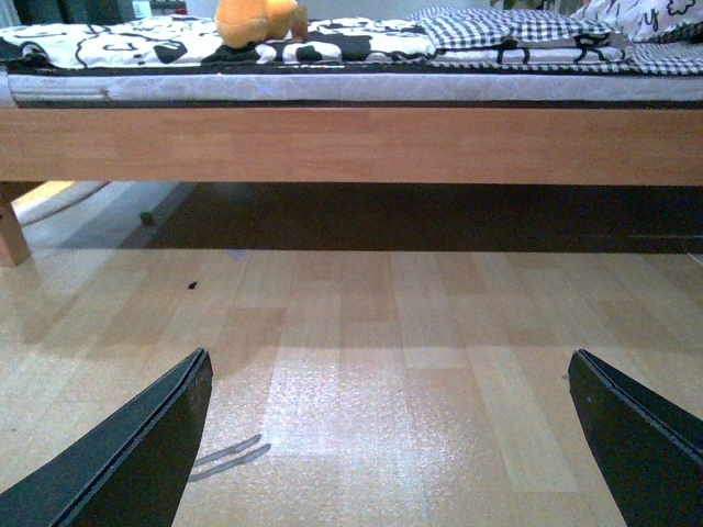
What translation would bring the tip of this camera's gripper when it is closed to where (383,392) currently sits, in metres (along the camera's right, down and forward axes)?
(0.052, 0.209, 0.713)

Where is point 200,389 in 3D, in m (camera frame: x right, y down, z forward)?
(-0.033, 0.026, 0.095)

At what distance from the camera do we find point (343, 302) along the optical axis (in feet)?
3.446

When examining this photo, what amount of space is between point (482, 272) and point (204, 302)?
70.7cm

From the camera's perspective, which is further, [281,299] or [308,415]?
[281,299]

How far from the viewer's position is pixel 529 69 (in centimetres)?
93.9

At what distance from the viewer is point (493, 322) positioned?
38.64 inches

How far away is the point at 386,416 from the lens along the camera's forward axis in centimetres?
76.5

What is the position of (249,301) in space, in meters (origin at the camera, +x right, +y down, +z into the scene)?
(-0.244, 0.079, 1.050)

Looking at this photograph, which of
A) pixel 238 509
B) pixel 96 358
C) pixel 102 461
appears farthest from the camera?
pixel 96 358

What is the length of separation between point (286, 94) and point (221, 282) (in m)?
0.486

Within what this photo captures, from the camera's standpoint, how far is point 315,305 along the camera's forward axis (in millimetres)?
1039

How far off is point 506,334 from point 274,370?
1.641 feet

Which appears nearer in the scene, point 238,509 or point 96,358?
point 238,509

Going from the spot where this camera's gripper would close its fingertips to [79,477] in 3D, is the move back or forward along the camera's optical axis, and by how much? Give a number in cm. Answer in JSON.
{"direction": "back", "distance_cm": 3.6}

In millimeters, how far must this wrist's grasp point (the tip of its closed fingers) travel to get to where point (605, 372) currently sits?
46

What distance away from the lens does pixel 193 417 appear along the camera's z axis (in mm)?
91

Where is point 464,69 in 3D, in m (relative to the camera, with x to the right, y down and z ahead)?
(0.246, -0.434, 0.949)

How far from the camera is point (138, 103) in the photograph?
3.110ft

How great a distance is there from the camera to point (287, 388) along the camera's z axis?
0.826m

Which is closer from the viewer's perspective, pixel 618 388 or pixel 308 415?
pixel 618 388

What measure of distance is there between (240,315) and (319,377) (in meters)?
0.269

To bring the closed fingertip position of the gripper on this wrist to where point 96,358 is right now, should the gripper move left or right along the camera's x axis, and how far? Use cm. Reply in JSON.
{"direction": "left", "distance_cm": 53.0}

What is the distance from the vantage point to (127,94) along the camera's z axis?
0.942 m

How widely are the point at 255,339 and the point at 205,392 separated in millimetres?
868

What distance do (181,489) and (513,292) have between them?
107.4cm

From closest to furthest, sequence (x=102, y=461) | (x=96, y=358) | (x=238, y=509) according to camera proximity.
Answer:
(x=102, y=461) < (x=238, y=509) < (x=96, y=358)
